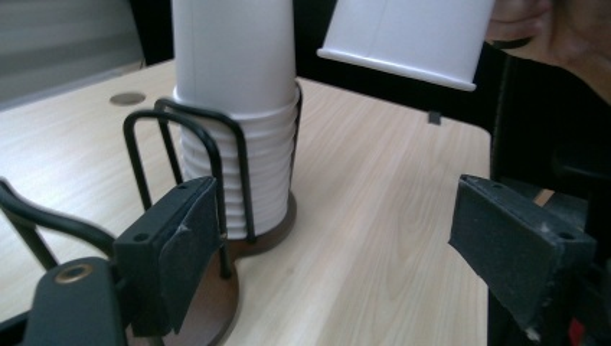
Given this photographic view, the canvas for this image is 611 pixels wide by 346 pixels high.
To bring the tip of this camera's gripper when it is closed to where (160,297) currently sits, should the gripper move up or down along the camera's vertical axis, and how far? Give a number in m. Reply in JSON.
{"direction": "down", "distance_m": 0.019}

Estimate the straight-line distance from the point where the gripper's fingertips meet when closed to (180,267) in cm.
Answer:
5.8

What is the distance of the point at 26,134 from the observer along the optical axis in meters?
0.374

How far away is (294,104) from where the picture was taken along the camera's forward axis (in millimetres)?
226

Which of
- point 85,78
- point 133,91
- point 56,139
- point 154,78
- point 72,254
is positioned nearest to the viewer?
point 72,254

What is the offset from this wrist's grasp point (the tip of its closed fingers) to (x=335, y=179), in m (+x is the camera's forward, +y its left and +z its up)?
(0.251, -0.024, 0.000)

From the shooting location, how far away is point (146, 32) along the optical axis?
1.174 meters

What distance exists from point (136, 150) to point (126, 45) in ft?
5.819

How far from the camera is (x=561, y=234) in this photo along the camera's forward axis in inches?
2.47

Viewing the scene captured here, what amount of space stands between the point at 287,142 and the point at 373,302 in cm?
14.1

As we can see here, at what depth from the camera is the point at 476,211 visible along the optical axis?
0.248 ft

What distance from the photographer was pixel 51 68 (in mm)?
1421

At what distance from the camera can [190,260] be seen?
78 mm

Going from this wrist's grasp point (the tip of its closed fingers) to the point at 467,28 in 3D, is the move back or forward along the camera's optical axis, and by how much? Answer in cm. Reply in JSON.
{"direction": "forward", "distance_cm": 2.7}

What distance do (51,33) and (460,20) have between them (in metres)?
1.799

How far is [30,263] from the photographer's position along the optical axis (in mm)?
239

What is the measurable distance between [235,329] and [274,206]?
0.096 metres

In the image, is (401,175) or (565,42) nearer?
(565,42)

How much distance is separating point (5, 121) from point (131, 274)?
0.484 meters

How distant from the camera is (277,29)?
184mm

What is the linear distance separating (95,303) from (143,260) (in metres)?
0.011

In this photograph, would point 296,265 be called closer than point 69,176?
Yes

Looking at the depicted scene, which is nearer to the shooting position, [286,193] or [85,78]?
[286,193]

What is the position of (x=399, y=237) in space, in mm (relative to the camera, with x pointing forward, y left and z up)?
(300, -90, -61)

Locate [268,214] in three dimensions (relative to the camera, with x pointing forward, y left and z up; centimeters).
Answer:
(26.3, 3.1, -3.4)

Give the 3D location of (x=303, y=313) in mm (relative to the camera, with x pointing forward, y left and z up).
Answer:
(229, 2, -103)

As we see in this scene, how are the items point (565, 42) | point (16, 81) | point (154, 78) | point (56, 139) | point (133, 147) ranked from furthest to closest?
point (16, 81) > point (154, 78) > point (56, 139) > point (565, 42) > point (133, 147)
